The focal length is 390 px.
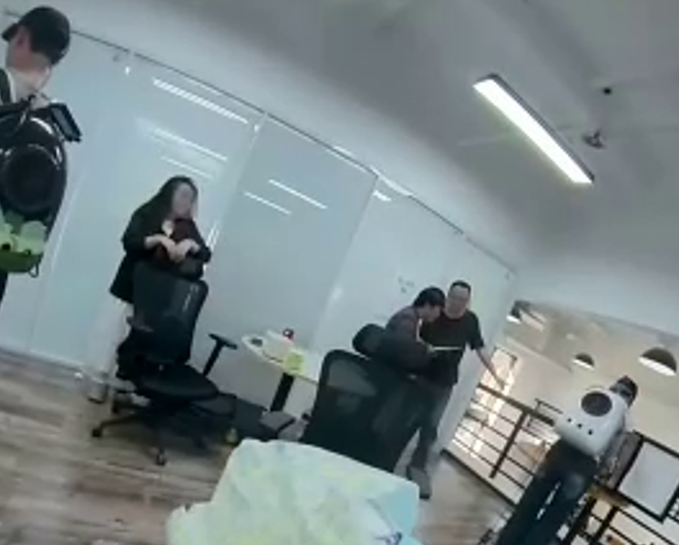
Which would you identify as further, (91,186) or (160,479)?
(91,186)

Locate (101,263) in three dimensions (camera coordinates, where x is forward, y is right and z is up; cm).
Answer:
(275.2, -177.4, 14.3)

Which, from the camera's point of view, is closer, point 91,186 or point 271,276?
point 91,186

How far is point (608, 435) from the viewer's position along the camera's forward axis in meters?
1.76

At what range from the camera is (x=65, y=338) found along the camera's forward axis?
2.67m

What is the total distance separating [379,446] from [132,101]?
2.91 meters

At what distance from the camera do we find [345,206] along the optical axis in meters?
3.45

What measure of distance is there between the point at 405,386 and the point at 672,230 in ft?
10.97

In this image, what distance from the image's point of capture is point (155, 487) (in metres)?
1.69

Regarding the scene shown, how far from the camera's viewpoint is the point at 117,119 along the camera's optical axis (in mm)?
2718

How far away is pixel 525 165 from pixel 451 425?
9.838ft

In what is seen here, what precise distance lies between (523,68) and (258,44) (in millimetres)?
2066

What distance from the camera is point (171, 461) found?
2.00 m

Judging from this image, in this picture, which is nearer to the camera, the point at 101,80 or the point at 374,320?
the point at 101,80

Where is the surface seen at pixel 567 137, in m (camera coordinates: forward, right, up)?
(3.462, 2.102, 1.378)

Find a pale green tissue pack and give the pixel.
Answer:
(284,512)

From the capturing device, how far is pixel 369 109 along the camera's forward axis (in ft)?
11.28

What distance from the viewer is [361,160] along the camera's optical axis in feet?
11.36
